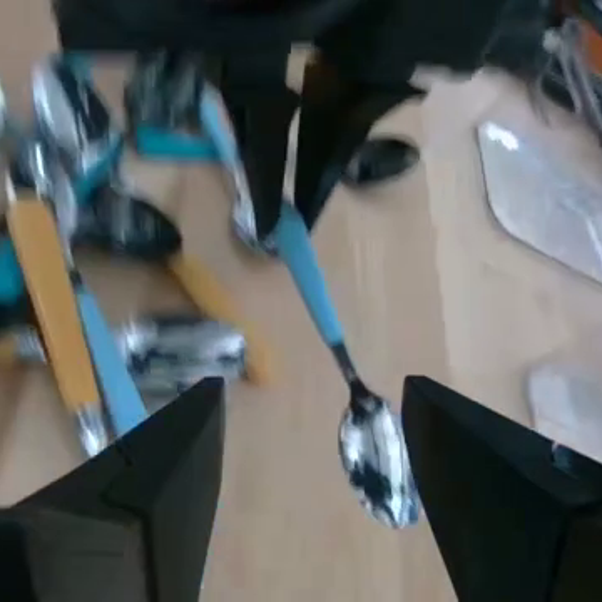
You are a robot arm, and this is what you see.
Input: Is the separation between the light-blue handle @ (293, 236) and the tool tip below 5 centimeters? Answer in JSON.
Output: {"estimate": false}
